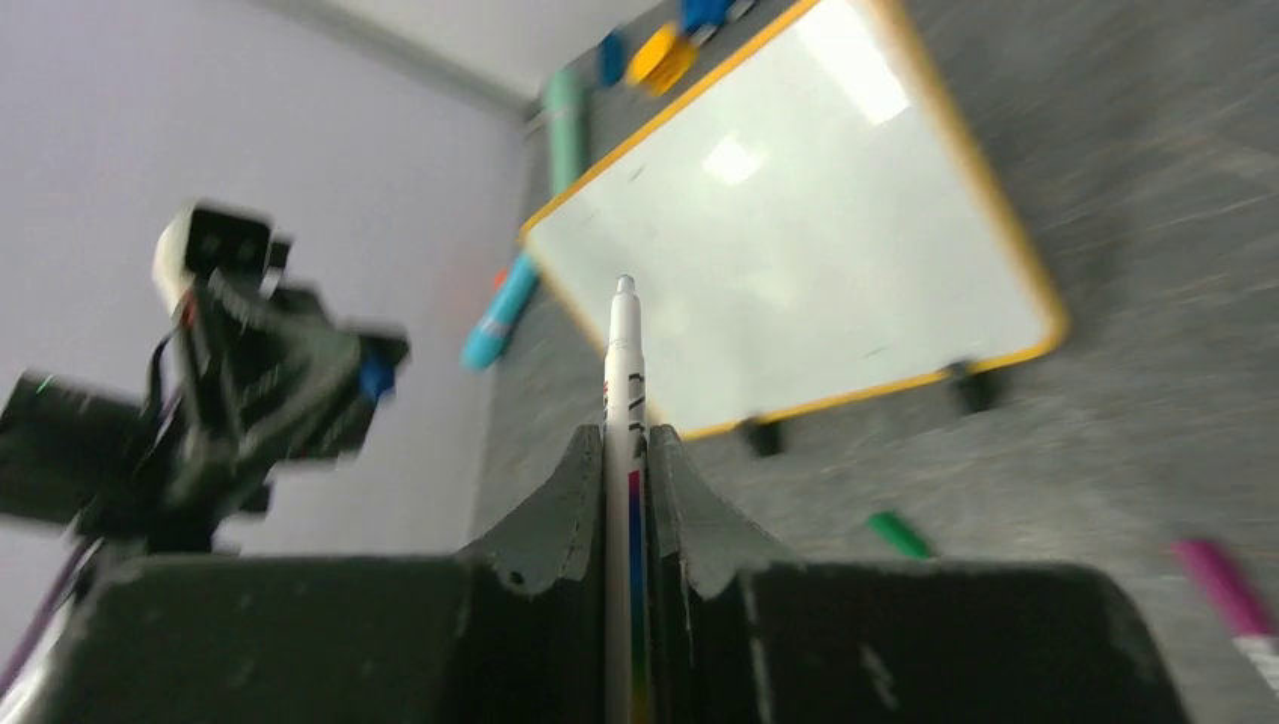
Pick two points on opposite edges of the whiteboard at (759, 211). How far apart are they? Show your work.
Actual size ≈ 20.8 cm
Endpoints: (692, 90), (861, 396)
Apparent size = sqrt((861 - 692)^2 + (396 - 90)^2) = 350 px
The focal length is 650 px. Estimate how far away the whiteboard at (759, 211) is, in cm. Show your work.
Distance from the camera = focal length * actual size / apparent size = 650 * 20.8 / 350 = 38.6 cm
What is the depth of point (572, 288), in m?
0.493
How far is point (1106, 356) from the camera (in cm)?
32.9
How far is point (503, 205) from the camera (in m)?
0.953
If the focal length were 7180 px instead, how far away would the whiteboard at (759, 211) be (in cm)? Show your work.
Distance from the camera = focal length * actual size / apparent size = 7180 * 20.8 / 350 = 426.7 cm
